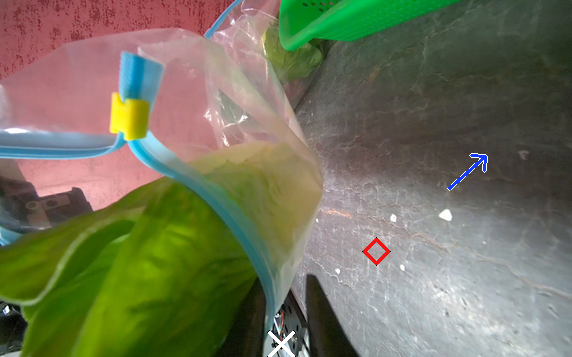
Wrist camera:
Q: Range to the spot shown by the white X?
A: 15.8 in
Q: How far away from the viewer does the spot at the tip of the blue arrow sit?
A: 5.7 in
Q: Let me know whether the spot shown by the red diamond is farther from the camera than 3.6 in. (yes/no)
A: yes
